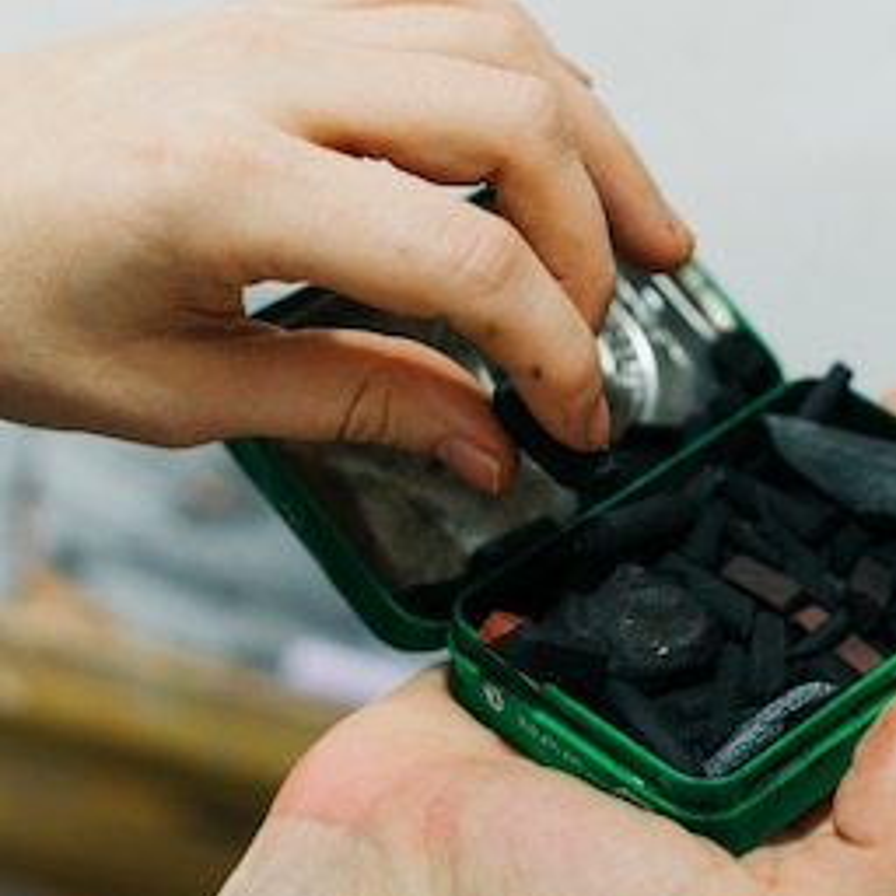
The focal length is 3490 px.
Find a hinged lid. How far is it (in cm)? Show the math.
Location: (467, 530)
Endpoints: (306, 537), (754, 334)
Apparent size = √((754 - 306)² + (537 - 334)²) = 492 px
Actual size ≈ 7.2 cm
Distance from the camera = focal length × actual size / apparent size = 3490 × 7.2 / 492 = 51.1 cm
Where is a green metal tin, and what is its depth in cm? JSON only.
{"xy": [540, 523], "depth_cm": 50.7}
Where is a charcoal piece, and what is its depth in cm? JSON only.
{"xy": [869, 470], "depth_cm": 50.2}
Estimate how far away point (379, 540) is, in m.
0.508
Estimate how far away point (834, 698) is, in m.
0.472
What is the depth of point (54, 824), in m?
0.753
